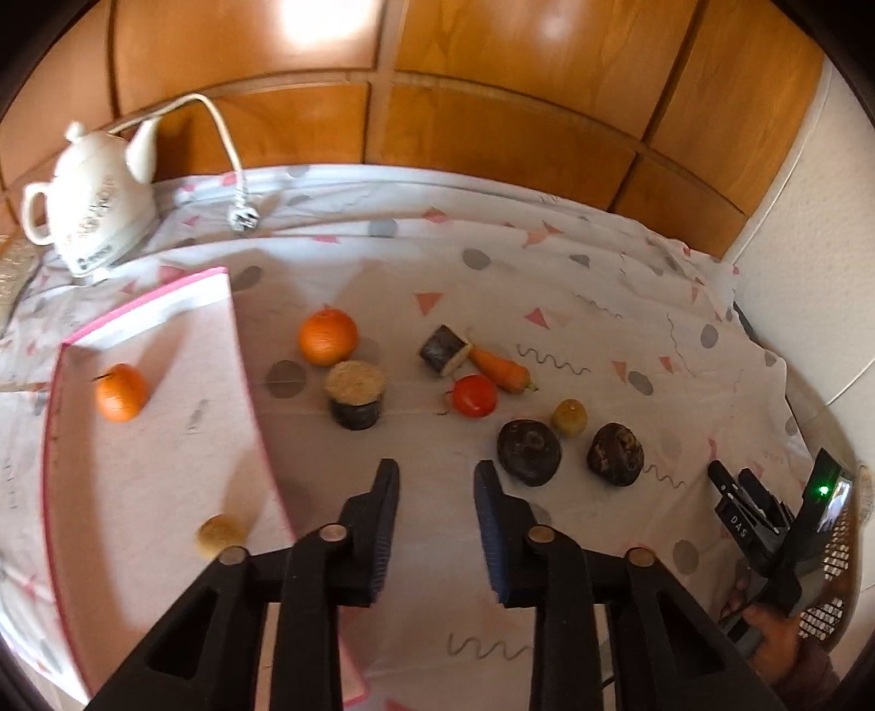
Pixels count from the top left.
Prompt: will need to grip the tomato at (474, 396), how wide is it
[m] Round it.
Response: Roughly 0.03 metres

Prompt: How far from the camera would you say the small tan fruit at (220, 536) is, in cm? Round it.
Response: Roughly 13 centimetres

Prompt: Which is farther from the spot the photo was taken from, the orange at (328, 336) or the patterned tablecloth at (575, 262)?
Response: The patterned tablecloth

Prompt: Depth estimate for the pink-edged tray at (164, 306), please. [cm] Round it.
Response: Roughly 20 centimetres

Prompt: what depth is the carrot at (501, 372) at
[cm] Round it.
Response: Roughly 23 centimetres

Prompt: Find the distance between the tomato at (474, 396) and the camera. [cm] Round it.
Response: Roughly 21 centimetres

